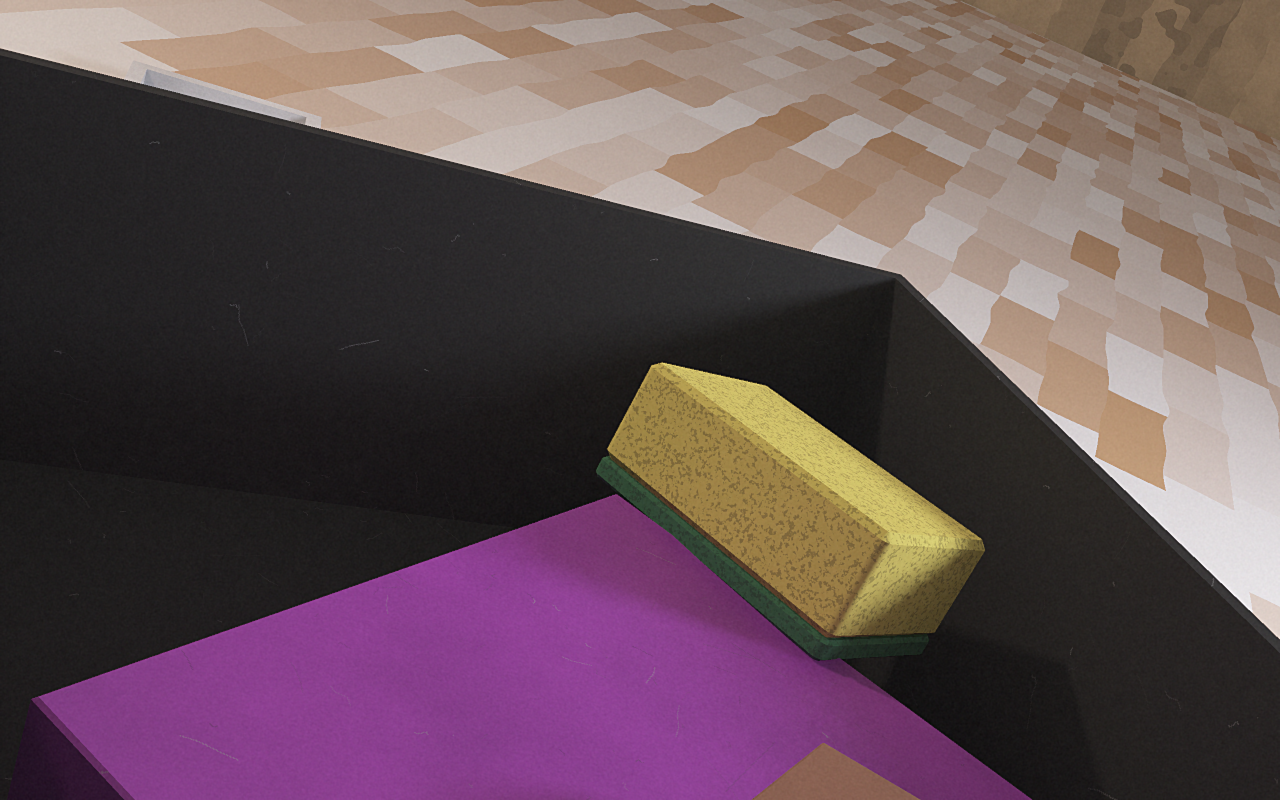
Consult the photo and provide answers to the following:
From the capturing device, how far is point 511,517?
470mm

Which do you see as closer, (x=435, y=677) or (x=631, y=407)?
(x=435, y=677)

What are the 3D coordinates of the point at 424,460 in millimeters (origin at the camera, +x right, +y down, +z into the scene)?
(-68, 19, 447)

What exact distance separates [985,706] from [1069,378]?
0.511m

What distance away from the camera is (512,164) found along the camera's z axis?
83.4 cm

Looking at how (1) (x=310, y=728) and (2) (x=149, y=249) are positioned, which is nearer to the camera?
(1) (x=310, y=728)

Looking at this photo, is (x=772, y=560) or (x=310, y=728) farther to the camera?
(x=772, y=560)

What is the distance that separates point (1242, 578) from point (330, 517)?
462mm

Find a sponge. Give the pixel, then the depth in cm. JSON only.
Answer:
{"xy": [789, 515], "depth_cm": 34.2}

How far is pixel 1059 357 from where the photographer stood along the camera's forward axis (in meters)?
0.902

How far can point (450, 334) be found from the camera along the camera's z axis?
42.7 centimetres

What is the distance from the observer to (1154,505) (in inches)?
28.63

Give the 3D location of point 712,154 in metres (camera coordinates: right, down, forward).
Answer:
(0.053, -0.180, 1.033)

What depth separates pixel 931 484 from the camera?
1.423 ft

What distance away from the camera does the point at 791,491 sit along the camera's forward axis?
34.2cm

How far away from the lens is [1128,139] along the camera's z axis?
199.2 centimetres

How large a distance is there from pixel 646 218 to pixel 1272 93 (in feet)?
9.163

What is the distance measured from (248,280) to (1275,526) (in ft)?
1.958
